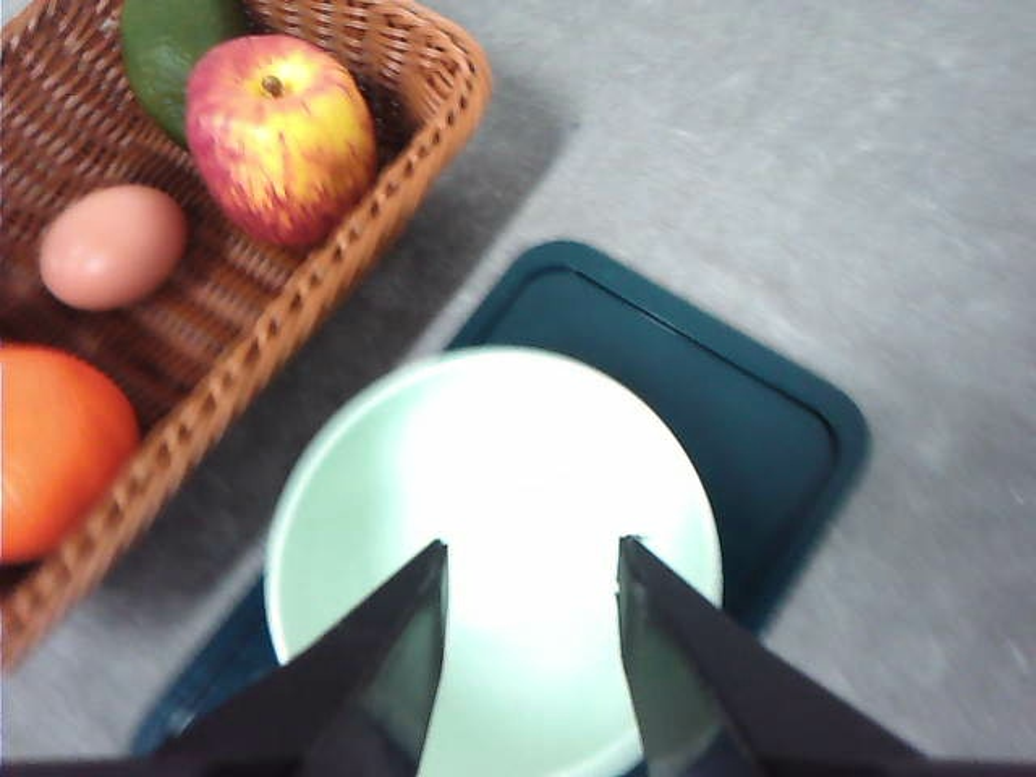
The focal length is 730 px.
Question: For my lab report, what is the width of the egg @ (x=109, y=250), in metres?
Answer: About 0.057 metres

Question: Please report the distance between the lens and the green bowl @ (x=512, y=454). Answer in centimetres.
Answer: About 25.8 centimetres

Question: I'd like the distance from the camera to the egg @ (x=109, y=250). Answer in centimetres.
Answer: About 28.0 centimetres

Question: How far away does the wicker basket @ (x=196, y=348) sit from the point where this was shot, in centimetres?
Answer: About 30.5 centimetres

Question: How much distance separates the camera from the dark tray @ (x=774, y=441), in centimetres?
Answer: About 27.9 centimetres

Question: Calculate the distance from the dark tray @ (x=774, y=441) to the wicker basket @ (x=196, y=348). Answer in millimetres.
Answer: About 236 millimetres

